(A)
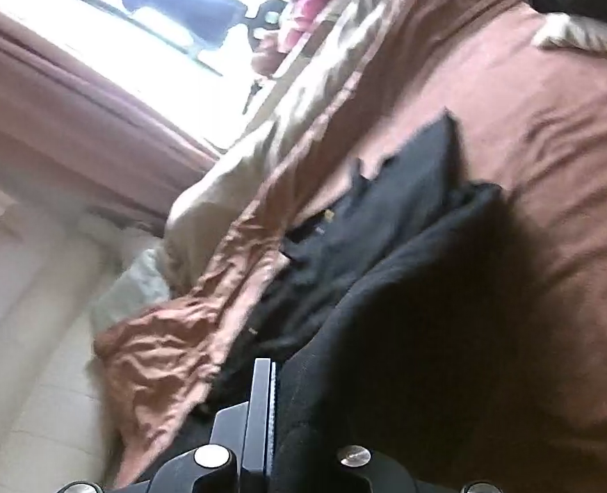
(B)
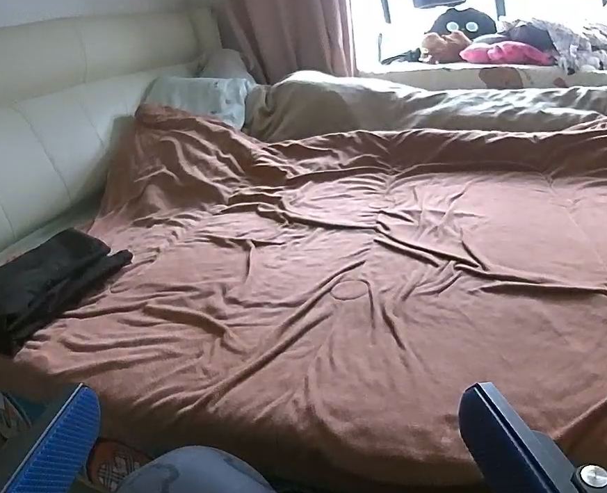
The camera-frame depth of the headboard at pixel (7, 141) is 3.2 ft.
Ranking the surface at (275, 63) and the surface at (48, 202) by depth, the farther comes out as the surface at (275, 63).
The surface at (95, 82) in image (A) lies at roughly 5.6 ft from the camera.
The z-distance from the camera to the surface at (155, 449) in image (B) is 1.5 ft.
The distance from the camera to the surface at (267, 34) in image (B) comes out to 5.3 ft.
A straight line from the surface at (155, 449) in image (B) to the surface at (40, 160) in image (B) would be 3.3 ft long.
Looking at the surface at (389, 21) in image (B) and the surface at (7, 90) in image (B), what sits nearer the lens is the surface at (7, 90) in image (B).
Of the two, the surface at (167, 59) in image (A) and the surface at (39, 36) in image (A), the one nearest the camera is the surface at (39, 36) in image (A).
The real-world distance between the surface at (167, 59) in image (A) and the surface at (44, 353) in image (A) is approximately 6.3 ft.
